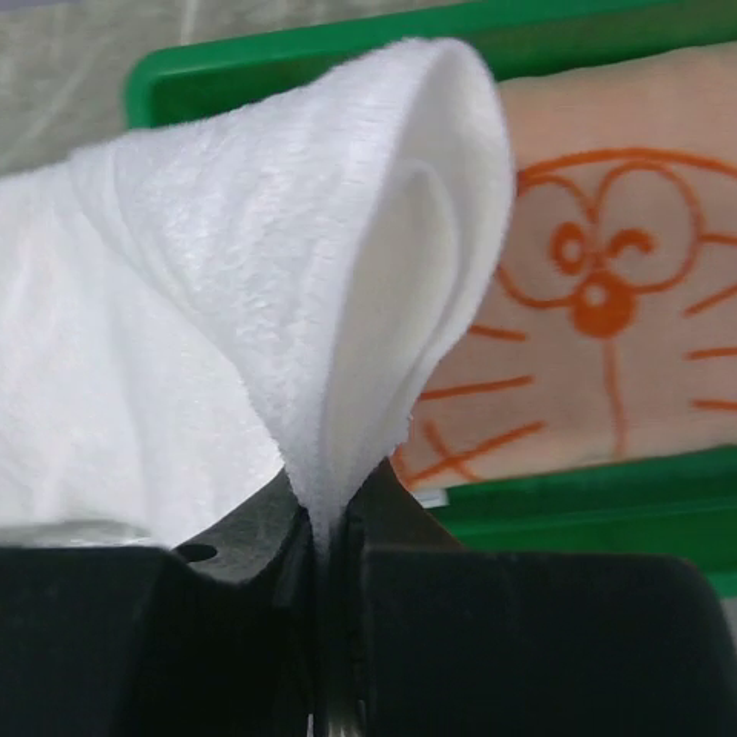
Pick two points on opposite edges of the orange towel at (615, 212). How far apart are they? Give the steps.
Physical span ≈ 17.3 cm
Endpoints: (596, 69), (647, 455)
Apparent span = √((647 - 596)² + (455 - 69)²) = 389 px
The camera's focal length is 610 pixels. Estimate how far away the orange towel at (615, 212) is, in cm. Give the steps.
Depth = focal length × physical span / apparent span = 610 × 17.3 / 389 = 27.1 cm
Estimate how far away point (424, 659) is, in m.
0.030
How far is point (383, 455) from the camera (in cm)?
12.2
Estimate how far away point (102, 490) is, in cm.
26.8
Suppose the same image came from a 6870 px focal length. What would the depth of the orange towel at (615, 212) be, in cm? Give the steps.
Depth = focal length × physical span / apparent span = 6870 × 17.3 / 389 = 305.5 cm
